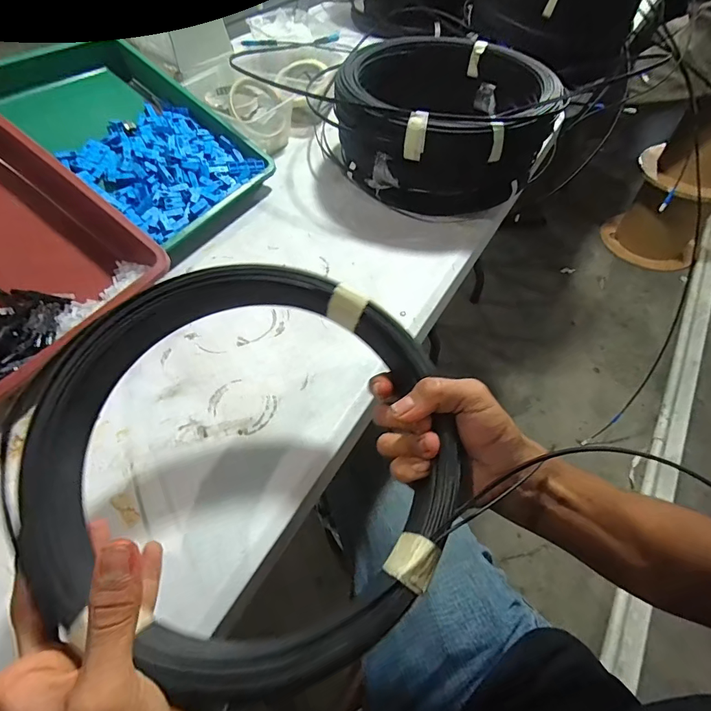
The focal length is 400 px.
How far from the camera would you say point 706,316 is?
133.7 cm

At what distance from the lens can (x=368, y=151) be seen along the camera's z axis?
521 millimetres

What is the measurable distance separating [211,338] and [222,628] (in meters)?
0.268

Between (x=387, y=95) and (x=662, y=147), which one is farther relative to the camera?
(x=662, y=147)

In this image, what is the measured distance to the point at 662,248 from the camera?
4.857 ft

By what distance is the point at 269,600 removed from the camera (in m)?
0.928

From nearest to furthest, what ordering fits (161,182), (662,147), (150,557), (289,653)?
(289,653) → (150,557) → (161,182) → (662,147)

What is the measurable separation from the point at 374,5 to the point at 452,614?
3.727 feet

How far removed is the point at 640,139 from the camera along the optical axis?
1670 millimetres

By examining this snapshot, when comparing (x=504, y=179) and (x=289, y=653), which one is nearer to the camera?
(x=289, y=653)

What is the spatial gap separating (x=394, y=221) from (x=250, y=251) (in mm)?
196

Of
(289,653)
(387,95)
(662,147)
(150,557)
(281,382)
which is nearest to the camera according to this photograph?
(289,653)

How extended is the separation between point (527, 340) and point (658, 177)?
686 mm

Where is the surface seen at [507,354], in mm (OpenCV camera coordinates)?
(526, -3, 1400)

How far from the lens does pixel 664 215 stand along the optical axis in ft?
4.564

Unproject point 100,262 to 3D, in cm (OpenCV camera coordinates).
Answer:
(-30.0, -10.9, 47.6)

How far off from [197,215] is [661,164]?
60.59 inches

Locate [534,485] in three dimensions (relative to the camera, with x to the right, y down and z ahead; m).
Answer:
(0.123, 0.089, 0.277)

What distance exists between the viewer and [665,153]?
133.5 cm

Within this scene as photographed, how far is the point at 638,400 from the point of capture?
1226 millimetres

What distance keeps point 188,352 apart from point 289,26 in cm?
72.3

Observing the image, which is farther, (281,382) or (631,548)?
(281,382)

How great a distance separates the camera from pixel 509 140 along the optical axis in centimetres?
47.7
